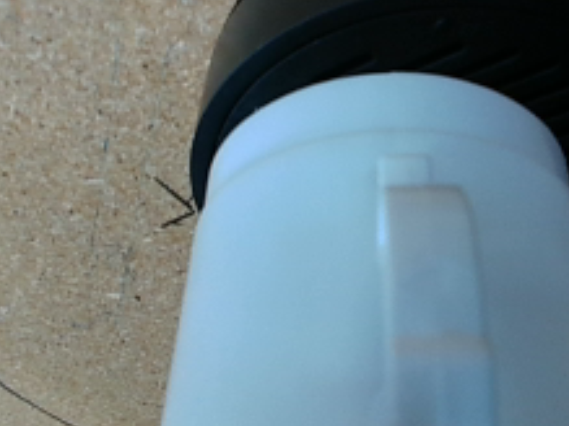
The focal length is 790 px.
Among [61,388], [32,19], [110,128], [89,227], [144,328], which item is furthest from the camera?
[61,388]

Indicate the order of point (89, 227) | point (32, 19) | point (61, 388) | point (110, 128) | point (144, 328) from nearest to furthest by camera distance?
point (32, 19)
point (110, 128)
point (89, 227)
point (144, 328)
point (61, 388)

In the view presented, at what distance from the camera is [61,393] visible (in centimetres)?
34.1

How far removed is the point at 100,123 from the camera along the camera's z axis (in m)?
0.218

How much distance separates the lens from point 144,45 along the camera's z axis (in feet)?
0.644

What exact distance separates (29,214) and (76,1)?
8.5 cm

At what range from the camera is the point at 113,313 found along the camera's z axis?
0.291m

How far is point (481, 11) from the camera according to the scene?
0.474 feet

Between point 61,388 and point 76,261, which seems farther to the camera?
point 61,388

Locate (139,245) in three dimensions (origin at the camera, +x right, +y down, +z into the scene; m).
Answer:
(-0.046, 0.010, 0.259)

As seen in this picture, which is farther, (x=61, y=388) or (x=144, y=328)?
(x=61, y=388)

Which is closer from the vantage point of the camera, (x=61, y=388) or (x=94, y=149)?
(x=94, y=149)

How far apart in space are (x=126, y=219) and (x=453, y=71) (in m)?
0.128

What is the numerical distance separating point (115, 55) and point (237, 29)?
0.043m

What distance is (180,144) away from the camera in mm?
222

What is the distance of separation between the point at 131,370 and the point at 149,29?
0.169 meters

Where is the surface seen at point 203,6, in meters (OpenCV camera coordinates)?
(-0.019, -0.048, 0.186)

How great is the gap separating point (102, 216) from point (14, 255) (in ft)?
0.129

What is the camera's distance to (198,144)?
0.583 ft

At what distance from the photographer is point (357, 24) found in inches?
5.87

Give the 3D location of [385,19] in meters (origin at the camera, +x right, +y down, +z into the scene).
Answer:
(0.019, -0.037, 0.148)

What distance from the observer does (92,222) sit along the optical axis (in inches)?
9.90
